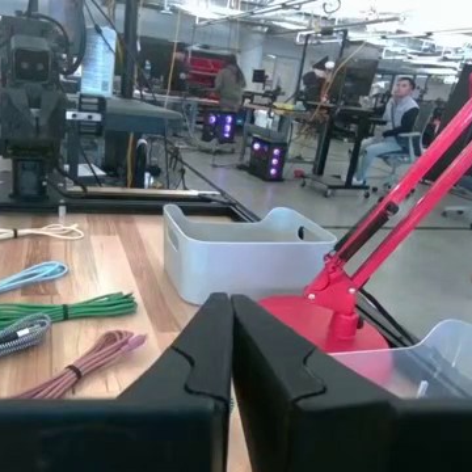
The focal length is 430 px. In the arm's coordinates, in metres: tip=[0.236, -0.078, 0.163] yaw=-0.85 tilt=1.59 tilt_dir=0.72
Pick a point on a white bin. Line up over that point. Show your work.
White bin: at (257, 260)
Going straight down, the gripper lands: below the picture
Error right in the picture ~ 0.080 m
Error up in the picture ~ 0.342 m
Picture right, in the arm's axes = (cos(yaw), sin(yaw)) = (cos(-0.85), sin(-0.85)) = (0.660, -0.751)
Picture up, in the arm's axes = (-sin(yaw), cos(yaw)) = (0.751, 0.660)
Move = error right * picture right + error up * picture up = 0.080 * (0.660, -0.751) + 0.342 * (0.751, 0.660) = (0.310, 0.166) m
New position = tip + move = (0.236, -0.078) + (0.310, 0.166) = (0.546, 0.088) m
Distance to move = sqrt(0.310**2 + 0.166**2) = 0.352 m
Lined up before moving (within 0.02 m)? 0.352 >= 0.02, so no
